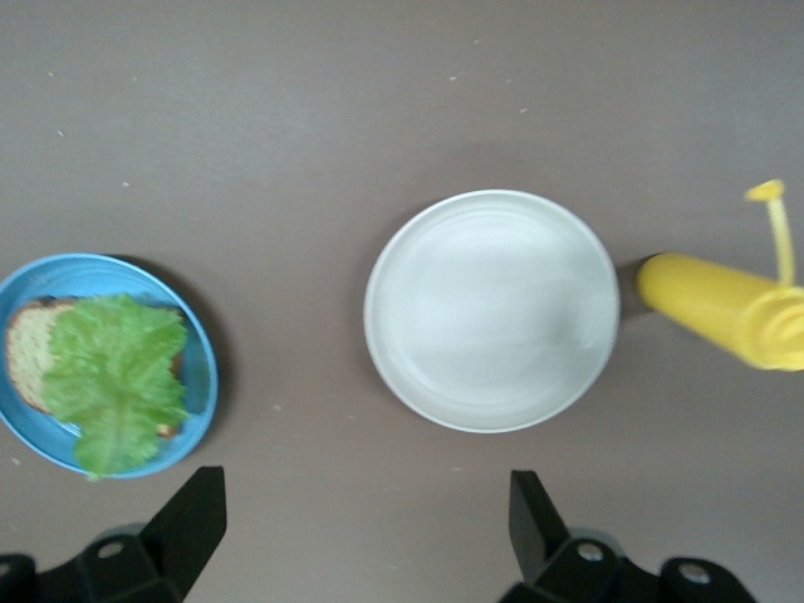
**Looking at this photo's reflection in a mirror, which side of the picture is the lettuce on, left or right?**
right

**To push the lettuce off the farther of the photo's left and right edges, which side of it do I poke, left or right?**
left

